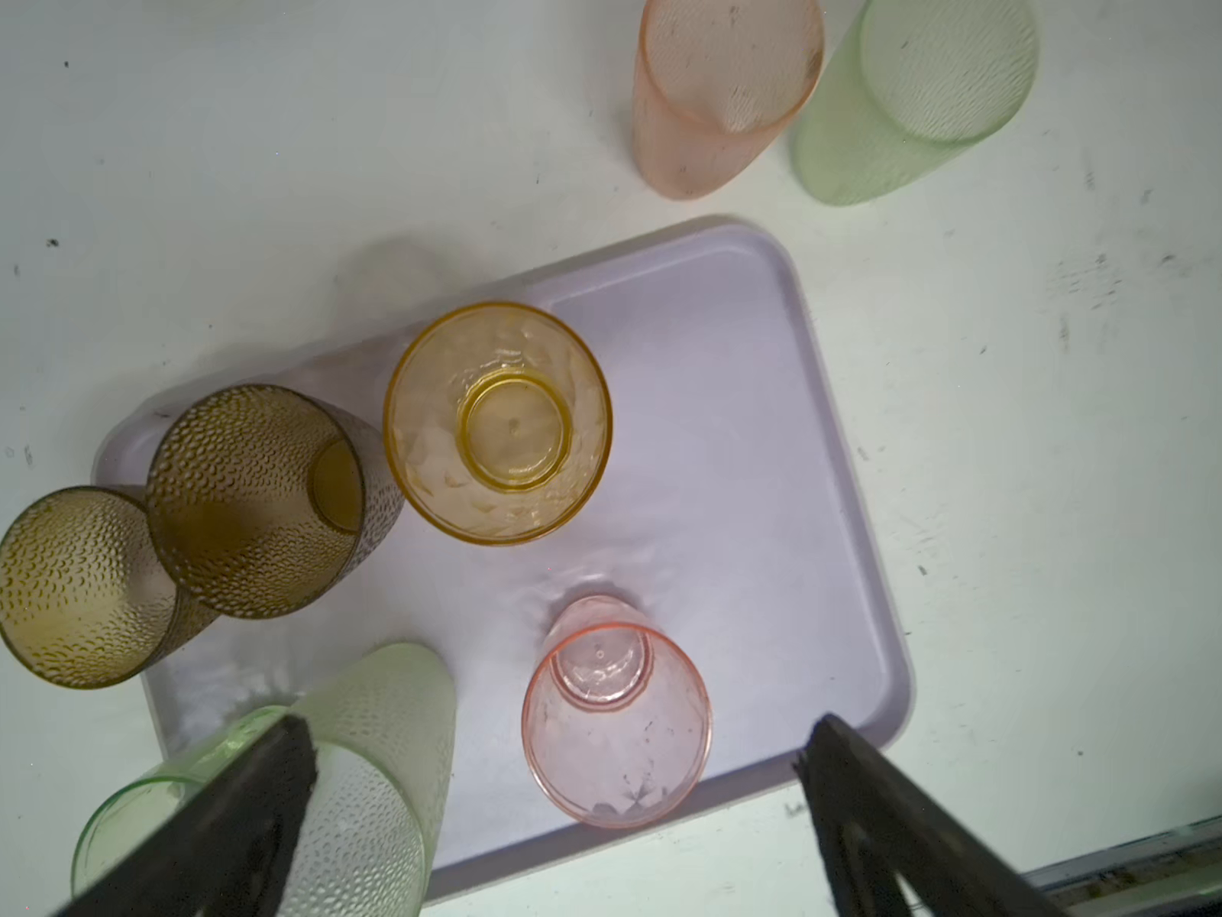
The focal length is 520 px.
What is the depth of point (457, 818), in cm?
27.6
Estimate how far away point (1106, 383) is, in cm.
28.1
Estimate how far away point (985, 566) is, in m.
0.280
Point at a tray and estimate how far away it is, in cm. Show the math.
Pixel: (718, 529)
Edges: (146, 690), (851, 471)
Size in pixels = sqrt((851 - 146)**2 + (690 - 471)**2) = 738 px
Real size ~ 38.5 cm
Depth = focal length * real size / size in pixels = 520 * 38.5 / 738 = 27.1 cm
